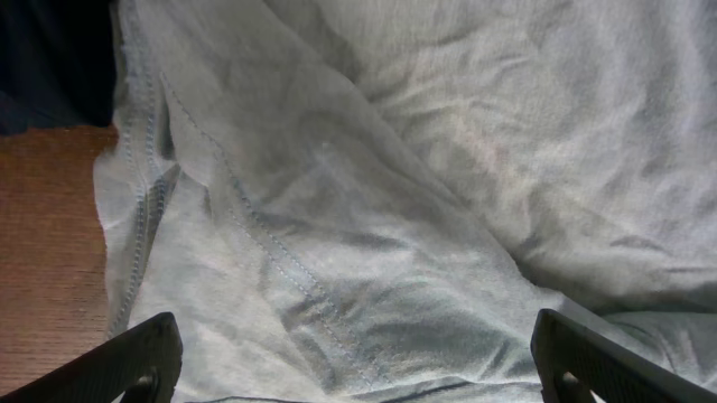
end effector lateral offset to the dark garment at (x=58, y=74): 8.4cm left
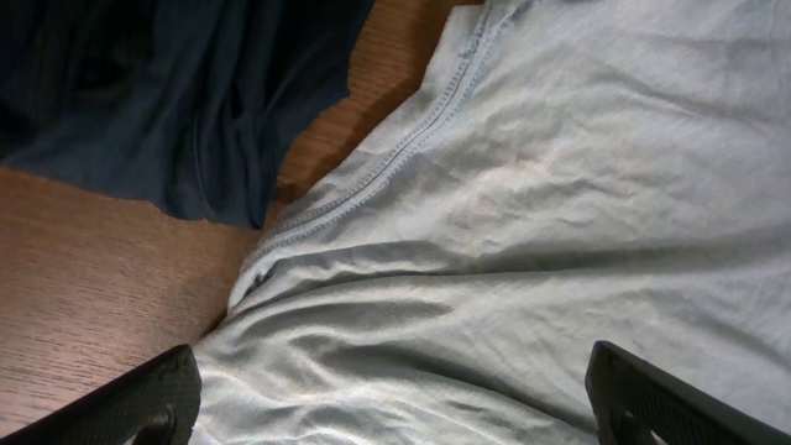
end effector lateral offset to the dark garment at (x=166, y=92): 8.1cm left
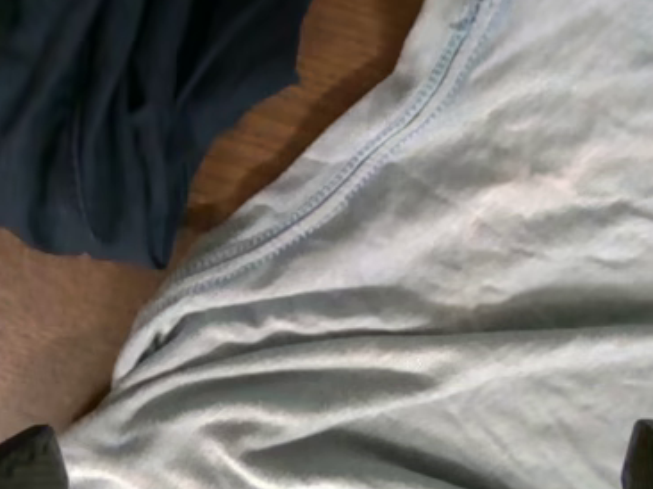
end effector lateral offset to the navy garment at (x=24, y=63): 8.1cm left
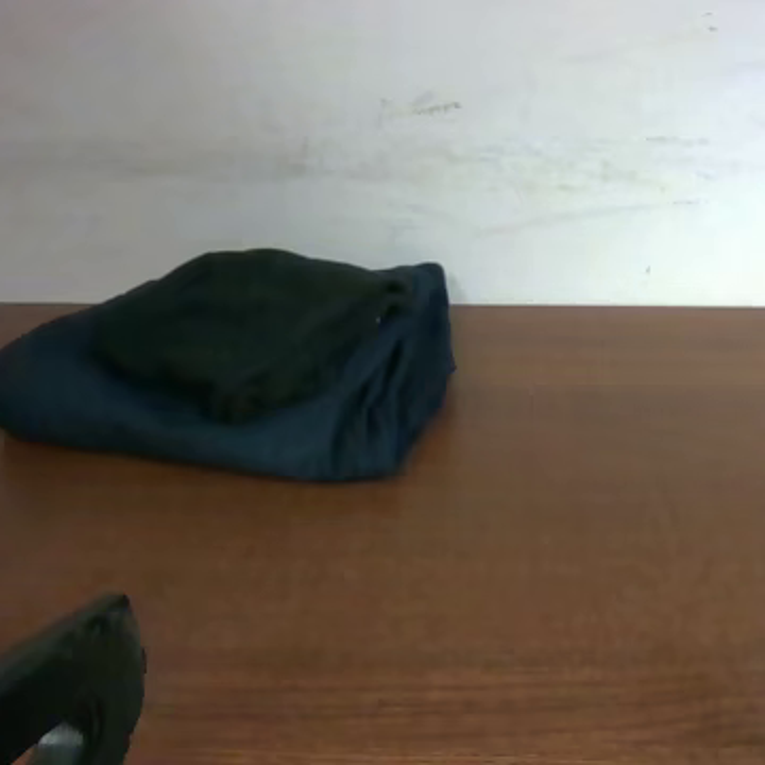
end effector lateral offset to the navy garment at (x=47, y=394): 25.8cm left
